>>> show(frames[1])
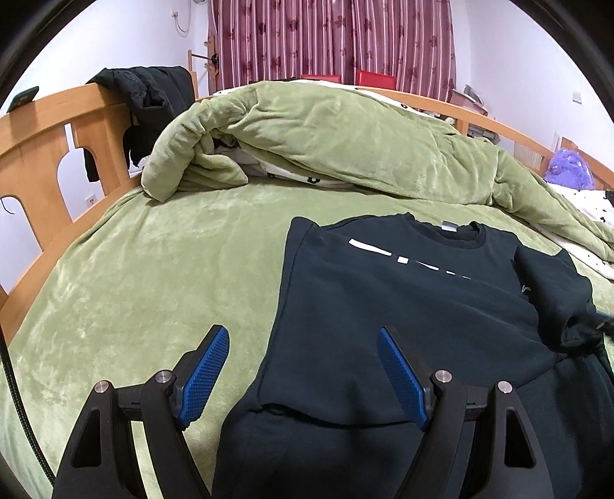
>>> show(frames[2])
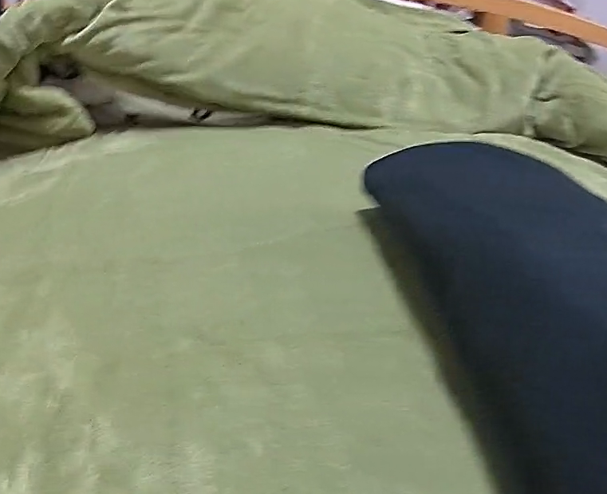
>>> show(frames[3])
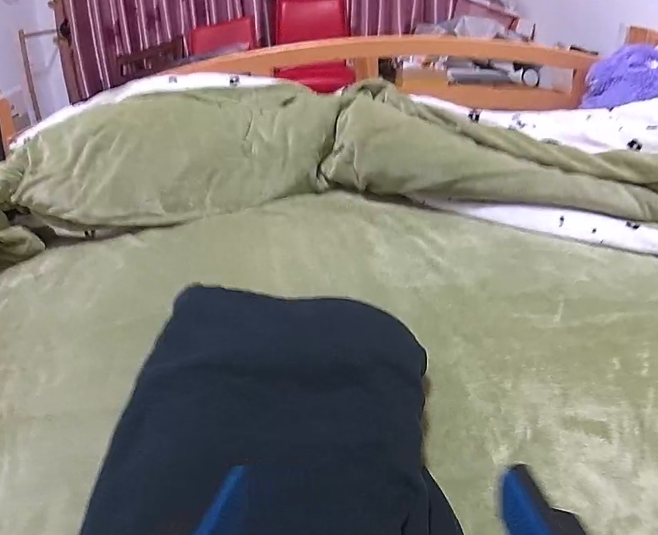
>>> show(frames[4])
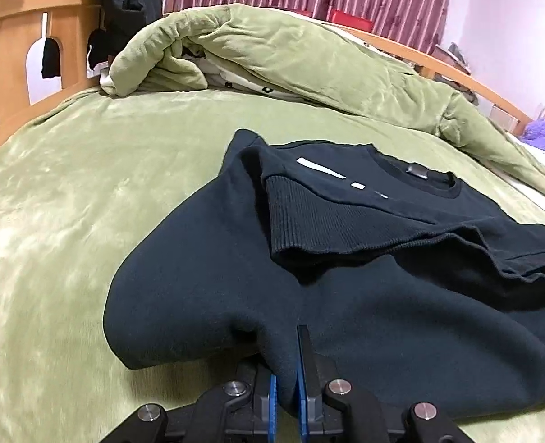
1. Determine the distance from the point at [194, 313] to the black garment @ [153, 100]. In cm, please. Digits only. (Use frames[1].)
55.4
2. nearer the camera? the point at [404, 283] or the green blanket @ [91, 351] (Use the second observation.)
green blanket @ [91, 351]
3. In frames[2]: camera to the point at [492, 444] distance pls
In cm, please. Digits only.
19.1
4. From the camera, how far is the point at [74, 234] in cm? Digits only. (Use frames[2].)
36.9
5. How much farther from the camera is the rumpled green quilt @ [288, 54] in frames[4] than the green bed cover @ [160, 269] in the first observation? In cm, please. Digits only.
30.9
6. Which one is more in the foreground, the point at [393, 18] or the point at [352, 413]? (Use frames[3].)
point at [352, 413]
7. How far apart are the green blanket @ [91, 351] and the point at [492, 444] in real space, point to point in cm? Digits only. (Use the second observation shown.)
20.8
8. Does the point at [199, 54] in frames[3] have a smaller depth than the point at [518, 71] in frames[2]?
No.
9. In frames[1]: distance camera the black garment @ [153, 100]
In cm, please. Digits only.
39.0
